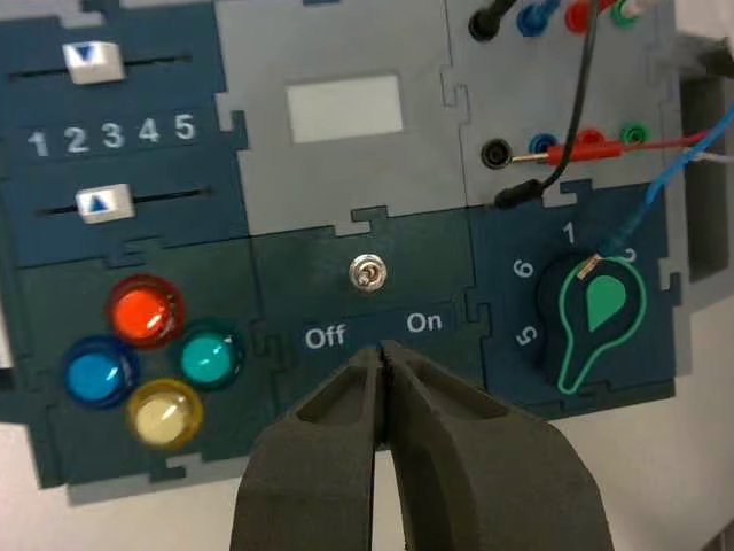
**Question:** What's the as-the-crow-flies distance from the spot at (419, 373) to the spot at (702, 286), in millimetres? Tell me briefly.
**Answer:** 213 millimeters or so.

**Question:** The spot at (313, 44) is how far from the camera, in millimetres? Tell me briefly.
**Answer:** Its depth is about 215 millimeters.

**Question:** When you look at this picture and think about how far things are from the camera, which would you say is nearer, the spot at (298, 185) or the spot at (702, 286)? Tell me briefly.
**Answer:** Pretty sure it's the spot at (298, 185).

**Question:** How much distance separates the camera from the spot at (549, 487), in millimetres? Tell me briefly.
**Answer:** About 71 millimeters.

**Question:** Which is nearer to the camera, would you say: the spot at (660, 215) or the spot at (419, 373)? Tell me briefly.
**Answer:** I'd say the spot at (419, 373).

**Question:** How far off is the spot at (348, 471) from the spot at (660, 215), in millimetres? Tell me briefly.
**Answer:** Straight line: 236 millimeters.

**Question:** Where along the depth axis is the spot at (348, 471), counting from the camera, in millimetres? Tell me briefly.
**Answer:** Close to 72 millimeters.

